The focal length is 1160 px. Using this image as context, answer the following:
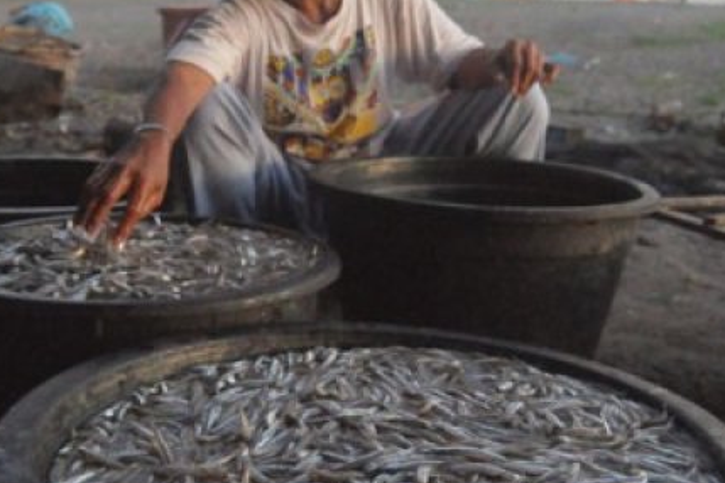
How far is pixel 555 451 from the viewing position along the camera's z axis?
7.84ft

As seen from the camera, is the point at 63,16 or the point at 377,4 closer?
the point at 377,4

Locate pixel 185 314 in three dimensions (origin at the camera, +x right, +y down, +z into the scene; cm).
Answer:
(-46, 19, 295)

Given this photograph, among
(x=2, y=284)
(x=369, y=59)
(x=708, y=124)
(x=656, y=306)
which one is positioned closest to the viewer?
(x=2, y=284)

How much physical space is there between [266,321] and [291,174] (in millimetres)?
1772

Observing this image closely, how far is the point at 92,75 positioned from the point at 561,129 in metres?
9.25

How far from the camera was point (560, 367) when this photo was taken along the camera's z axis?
2861mm

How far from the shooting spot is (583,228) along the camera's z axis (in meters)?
3.87

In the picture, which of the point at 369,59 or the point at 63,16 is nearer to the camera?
the point at 369,59

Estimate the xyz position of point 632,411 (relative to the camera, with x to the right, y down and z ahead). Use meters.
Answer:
(0.61, 0.38, 2.63)

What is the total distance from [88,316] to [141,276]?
0.49m

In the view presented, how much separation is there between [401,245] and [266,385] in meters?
1.30

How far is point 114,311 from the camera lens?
2918mm

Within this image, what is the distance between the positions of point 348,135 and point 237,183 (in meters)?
0.55

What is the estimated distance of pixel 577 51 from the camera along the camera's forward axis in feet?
68.0

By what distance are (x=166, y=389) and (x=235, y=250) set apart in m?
1.16

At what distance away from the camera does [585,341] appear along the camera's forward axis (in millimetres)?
4140

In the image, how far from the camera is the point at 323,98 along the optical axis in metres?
4.83

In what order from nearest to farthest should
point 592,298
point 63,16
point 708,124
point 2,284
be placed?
point 2,284, point 592,298, point 708,124, point 63,16

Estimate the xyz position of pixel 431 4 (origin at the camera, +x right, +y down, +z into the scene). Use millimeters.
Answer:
(291, -1002, 4929)

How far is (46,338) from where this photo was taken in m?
2.98

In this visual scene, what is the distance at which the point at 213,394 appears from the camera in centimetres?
264

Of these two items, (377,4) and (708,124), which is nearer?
(377,4)
